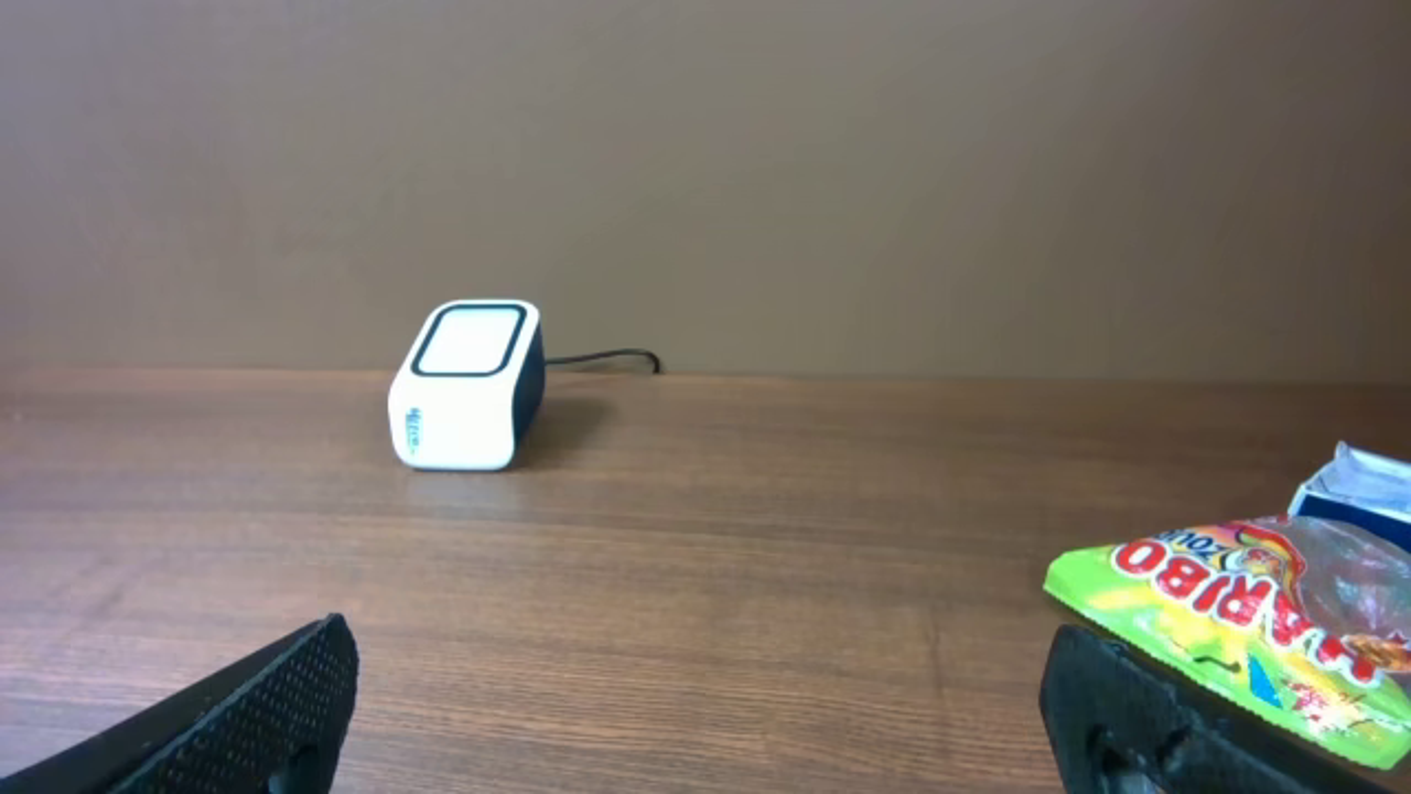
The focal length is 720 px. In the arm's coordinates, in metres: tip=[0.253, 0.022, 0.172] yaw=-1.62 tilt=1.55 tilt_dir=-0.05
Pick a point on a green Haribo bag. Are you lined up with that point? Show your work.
Green Haribo bag: at (1246, 607)
Where the gripper would land, going straight down: below the image
Gap right in the image ≈ 0.229 m
Gap up in the image ≈ 0.166 m
Image right, in the arm's axes = (cos(yaw), sin(yaw)) = (cos(-1.62), sin(-1.62)) = (-0.049, -0.999)
Image up, in the arm's axes = (-sin(yaw), cos(yaw)) = (0.999, -0.049)
Move = gap right * image right + gap up * image up = 0.229 * (-0.049, -0.999) + 0.166 * (0.999, -0.049) = (0.155, -0.237) m
New position = tip + move = (0.253, 0.022) + (0.155, -0.237) = (0.408, -0.215) m
Distance to move = sqrt(0.155^2 + (-0.237)^2) = 0.283 m
Lined up (within 0.02 m)? 0.283 >= 0.02, so no
